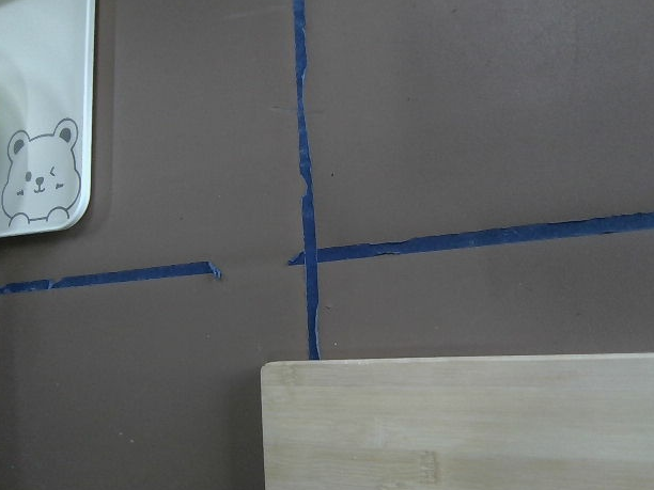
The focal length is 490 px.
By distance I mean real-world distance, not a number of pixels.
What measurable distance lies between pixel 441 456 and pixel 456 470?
0.01 m

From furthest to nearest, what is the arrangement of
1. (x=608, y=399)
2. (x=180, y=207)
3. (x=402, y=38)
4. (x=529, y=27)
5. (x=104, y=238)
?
(x=104, y=238) → (x=180, y=207) → (x=402, y=38) → (x=529, y=27) → (x=608, y=399)

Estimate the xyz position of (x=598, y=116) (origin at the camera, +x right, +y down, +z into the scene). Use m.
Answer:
(0.163, -0.077, 0.294)

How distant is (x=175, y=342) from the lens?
40.5 cm

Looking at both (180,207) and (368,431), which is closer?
(368,431)

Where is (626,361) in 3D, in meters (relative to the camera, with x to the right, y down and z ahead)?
(0.162, 0.063, 0.265)

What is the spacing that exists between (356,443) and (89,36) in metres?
0.44

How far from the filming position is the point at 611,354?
276 mm

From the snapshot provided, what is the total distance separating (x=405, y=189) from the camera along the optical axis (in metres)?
0.34

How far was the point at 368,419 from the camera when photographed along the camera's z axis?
0.32 meters

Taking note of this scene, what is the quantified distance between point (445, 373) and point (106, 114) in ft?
1.24

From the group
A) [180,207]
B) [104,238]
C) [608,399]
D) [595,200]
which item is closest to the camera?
[608,399]

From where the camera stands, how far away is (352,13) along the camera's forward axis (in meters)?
0.37

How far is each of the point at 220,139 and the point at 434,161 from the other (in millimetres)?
179

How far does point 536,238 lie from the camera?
0.990 ft

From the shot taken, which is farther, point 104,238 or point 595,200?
point 104,238

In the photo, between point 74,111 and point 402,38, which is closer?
point 402,38

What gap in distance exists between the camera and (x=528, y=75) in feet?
1.03

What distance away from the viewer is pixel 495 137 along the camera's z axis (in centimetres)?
31.7

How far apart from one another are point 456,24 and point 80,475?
474 millimetres

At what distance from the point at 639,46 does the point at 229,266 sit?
0.31 meters

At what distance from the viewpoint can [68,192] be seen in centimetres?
46.9

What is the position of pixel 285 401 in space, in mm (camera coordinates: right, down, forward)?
(-28, 108, 341)
